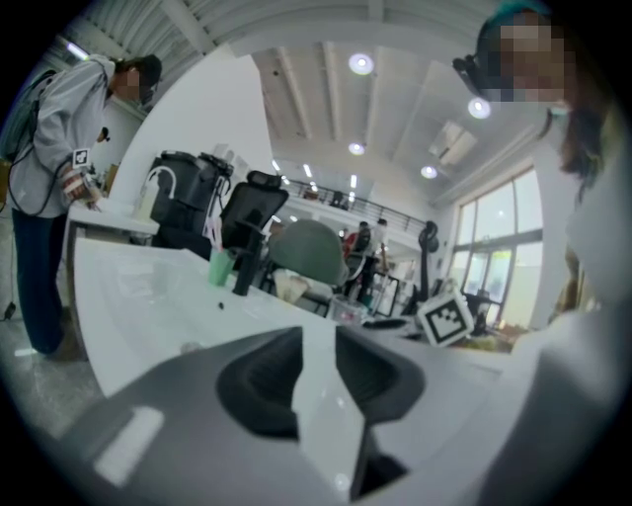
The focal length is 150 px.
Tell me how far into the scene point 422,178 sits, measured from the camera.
approx. 16.8 feet
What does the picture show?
A fisheye view over a gripper shows a white table, office chairs and people in a large, bright room with a high ceiling.
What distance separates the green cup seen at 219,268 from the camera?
approx. 1.1 feet
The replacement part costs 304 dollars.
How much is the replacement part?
The replacement part costs 304 dollars.
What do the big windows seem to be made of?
They seem to be made of glass panes set in frames.
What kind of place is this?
A large indoor workspace
